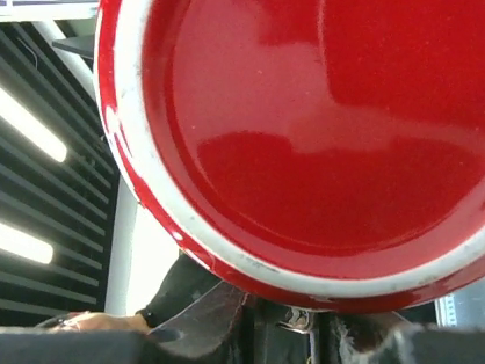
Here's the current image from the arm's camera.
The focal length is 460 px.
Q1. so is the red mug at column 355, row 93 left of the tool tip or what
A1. No.

